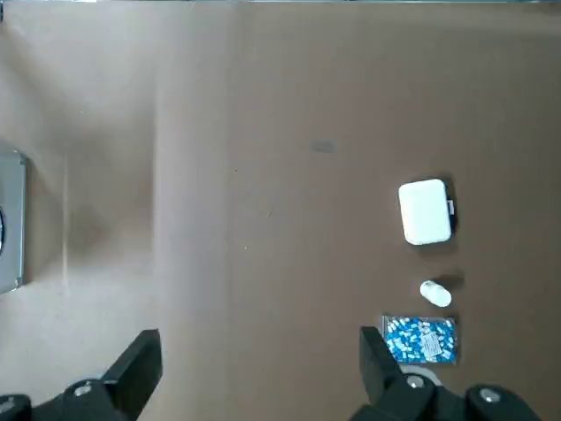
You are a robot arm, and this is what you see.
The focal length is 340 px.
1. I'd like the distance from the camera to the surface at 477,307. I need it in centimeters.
About 61.8 cm.
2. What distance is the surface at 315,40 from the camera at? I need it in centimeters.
About 60.7 cm.
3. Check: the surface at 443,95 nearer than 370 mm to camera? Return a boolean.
False
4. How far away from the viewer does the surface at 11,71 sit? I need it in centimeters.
About 61.6 cm.
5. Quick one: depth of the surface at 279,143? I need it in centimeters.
About 61.3 cm.
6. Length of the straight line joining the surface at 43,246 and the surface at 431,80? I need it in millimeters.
About 765 mm.
